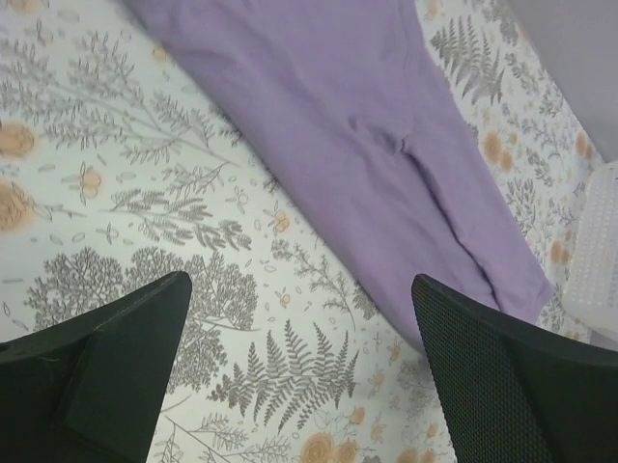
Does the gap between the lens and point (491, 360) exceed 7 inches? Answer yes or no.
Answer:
no
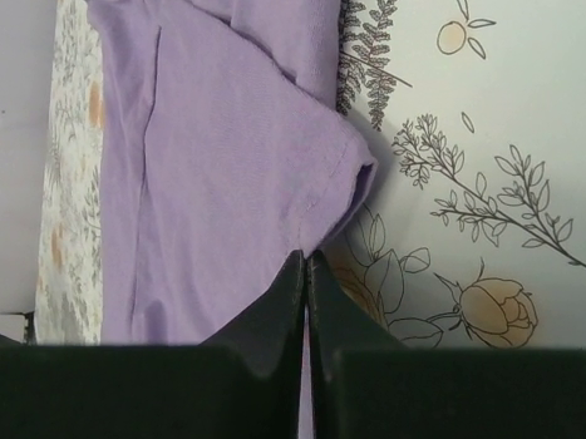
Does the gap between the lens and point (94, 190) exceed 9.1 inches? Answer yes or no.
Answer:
yes
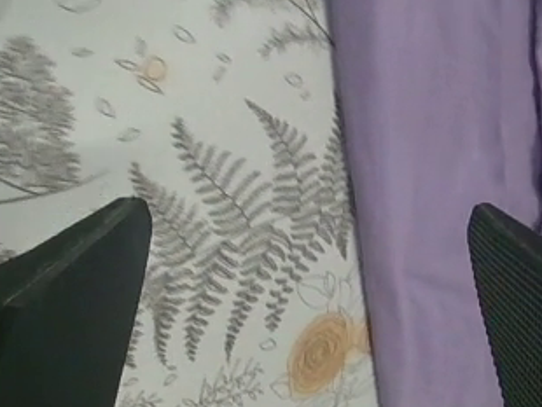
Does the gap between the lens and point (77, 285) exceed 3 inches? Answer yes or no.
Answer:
yes
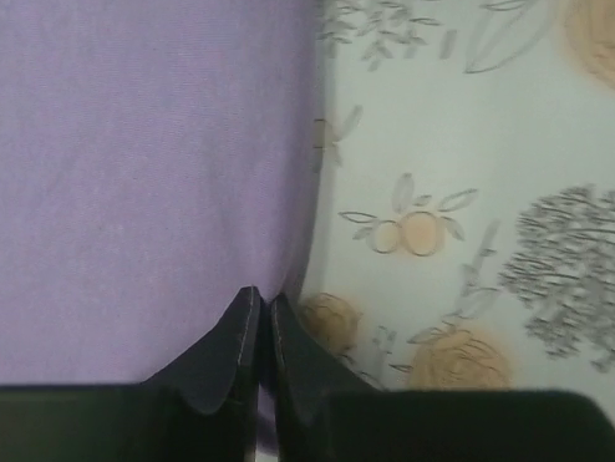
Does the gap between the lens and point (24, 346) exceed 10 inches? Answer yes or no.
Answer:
no
